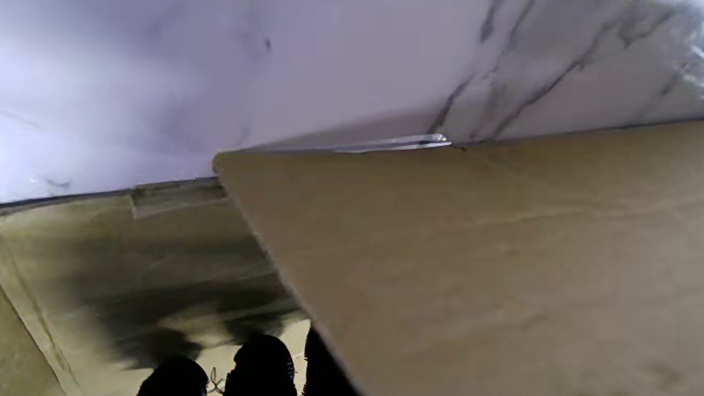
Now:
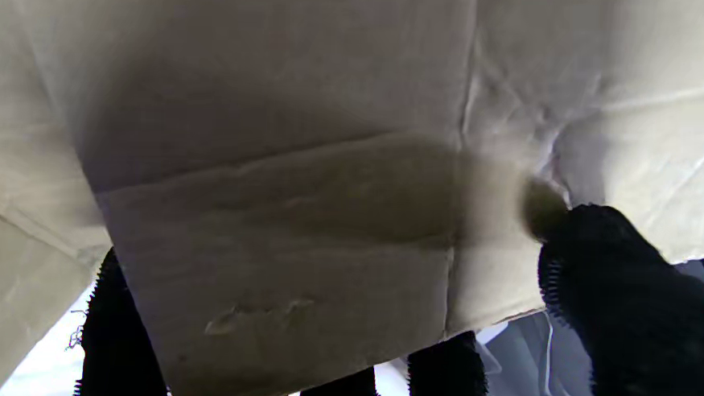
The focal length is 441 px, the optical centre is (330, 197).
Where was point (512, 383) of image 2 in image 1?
out of view
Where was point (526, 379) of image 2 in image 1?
out of view
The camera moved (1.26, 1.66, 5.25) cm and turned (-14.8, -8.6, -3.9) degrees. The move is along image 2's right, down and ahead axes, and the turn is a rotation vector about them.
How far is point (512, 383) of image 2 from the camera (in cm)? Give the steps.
In image 1: out of view, so can't triangulate
Depth ≈ 91.9 cm
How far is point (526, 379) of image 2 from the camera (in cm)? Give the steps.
In image 1: out of view, so can't triangulate
Depth ≈ 94.4 cm
